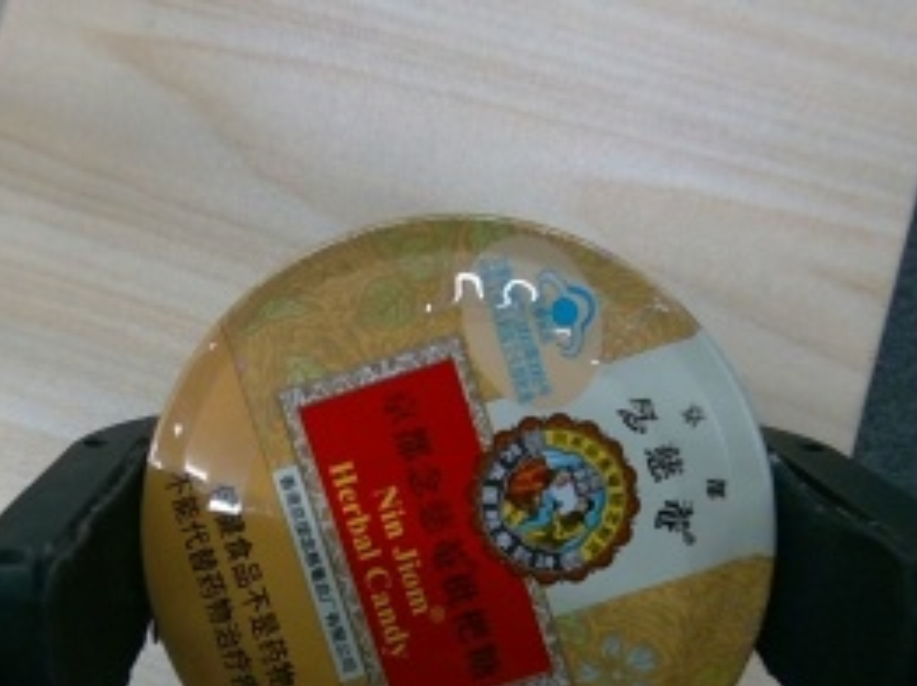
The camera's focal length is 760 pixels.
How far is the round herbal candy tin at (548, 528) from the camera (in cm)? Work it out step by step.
Actual span ≈ 6.5 cm
Opposite edges: (145, 528), (771, 528)
Apparent span = 771 - 145 = 626 px
Depth = focal length * actual span / apparent span = 760 * 6.5 / 626 = 7.9 cm
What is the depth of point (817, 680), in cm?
7.8
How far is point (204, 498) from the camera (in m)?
0.078
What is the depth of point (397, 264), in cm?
7.9
